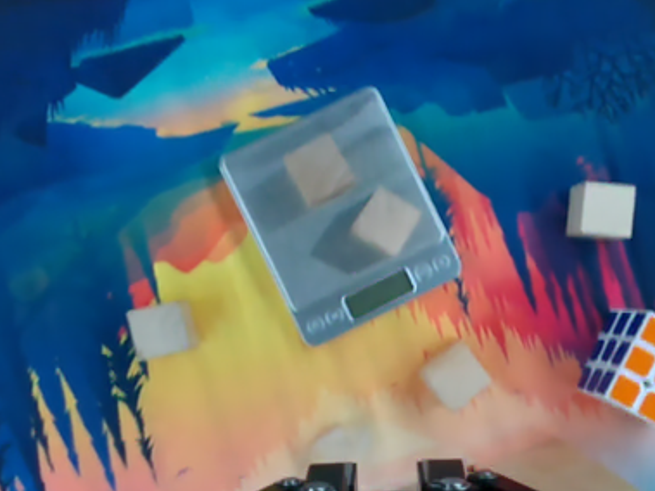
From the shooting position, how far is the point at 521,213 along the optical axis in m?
0.483

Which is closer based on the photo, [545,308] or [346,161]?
[346,161]

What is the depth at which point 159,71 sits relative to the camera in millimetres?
485

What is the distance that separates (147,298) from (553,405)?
0.850 ft

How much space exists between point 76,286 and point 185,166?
0.315 ft

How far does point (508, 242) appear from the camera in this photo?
0.483m

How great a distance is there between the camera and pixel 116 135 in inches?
19.06

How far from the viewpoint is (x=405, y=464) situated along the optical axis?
0.476 metres

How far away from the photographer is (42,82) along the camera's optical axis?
48.5cm

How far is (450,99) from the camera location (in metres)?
0.486

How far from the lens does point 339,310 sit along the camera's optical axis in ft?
1.541

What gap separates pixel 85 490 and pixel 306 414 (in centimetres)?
13.8

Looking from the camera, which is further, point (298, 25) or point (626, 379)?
point (298, 25)

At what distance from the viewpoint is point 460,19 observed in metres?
0.487

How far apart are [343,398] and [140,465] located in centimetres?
12.7

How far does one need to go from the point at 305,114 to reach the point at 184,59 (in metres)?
0.079

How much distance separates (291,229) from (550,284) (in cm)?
16.6

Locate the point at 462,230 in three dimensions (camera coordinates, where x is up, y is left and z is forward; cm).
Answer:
(0.9, -8.4, 48.3)

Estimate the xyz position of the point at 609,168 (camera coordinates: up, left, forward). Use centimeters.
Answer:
(4.9, -17.8, 48.4)

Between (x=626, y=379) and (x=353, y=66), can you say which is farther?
(x=353, y=66)

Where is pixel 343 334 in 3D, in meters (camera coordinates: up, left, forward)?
(-0.055, -0.010, 0.479)
